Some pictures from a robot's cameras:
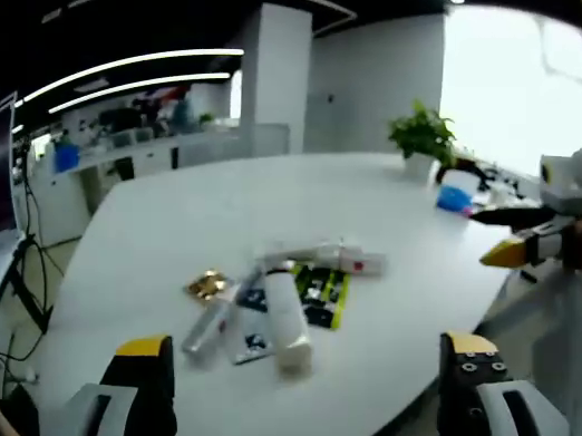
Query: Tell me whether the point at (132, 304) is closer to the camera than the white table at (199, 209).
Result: Yes.
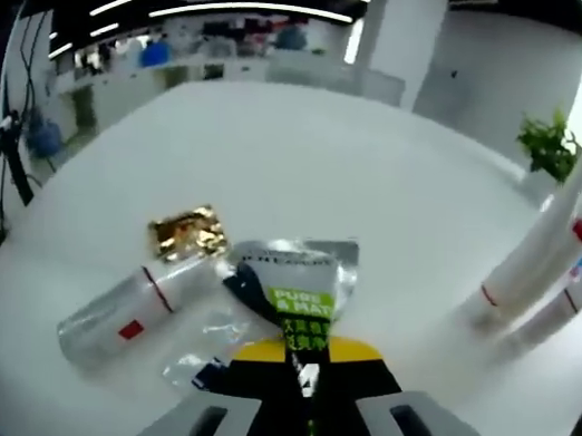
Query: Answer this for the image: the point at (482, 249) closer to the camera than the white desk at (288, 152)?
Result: Yes.
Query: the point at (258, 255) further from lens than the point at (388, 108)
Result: No.
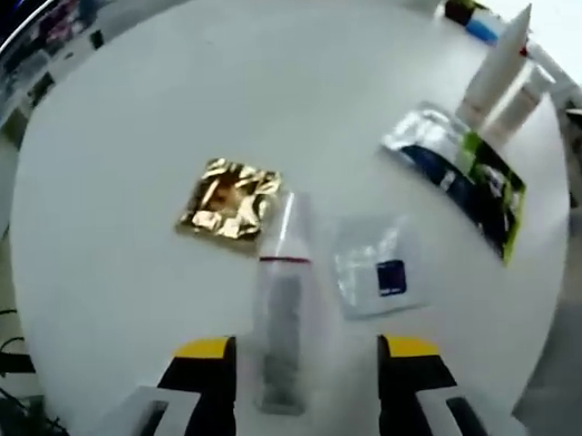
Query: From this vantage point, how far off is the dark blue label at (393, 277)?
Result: 5.6 inches.
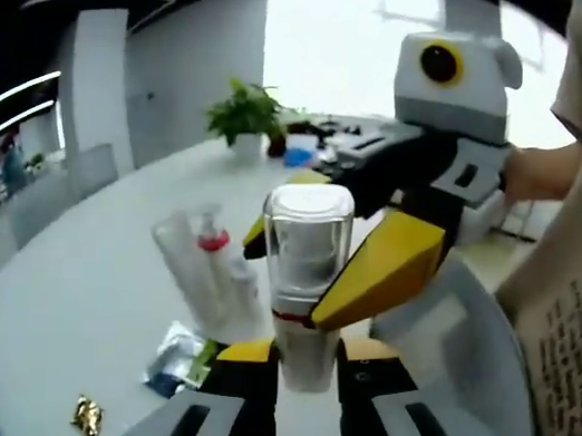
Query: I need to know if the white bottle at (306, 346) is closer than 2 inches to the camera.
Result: No.
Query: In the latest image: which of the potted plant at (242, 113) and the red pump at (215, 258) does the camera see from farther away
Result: The potted plant.
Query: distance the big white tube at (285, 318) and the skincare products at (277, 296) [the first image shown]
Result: 1.4 inches.
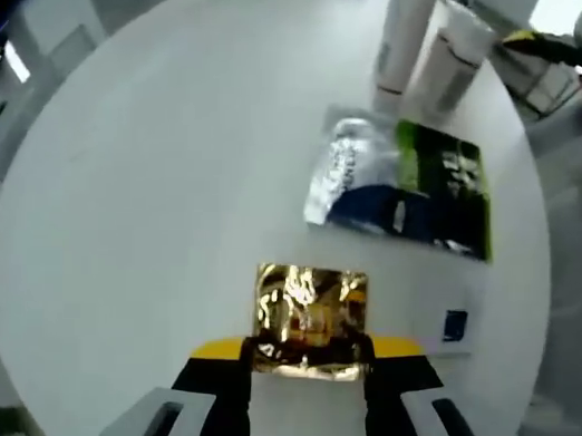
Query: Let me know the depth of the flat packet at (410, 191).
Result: 6.4 inches.
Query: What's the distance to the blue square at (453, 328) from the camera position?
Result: 5.0 inches.
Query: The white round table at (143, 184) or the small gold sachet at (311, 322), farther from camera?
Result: The white round table.
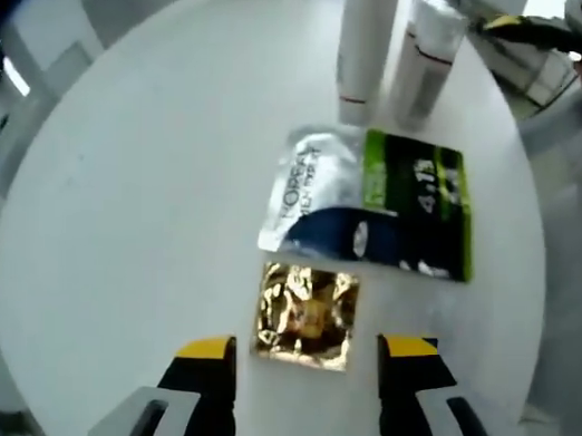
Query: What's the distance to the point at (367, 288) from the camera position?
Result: 5.7 inches.
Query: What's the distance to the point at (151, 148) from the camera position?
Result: 8.5 inches.
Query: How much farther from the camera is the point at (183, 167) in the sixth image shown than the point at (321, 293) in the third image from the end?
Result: 4.9 inches.
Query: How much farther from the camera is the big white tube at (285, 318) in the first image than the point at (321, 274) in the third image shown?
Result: 3.8 inches.
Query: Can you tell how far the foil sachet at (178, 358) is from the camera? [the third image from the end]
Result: 10.1 inches.
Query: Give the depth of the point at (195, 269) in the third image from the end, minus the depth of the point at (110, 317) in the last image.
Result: 4.5 inches.
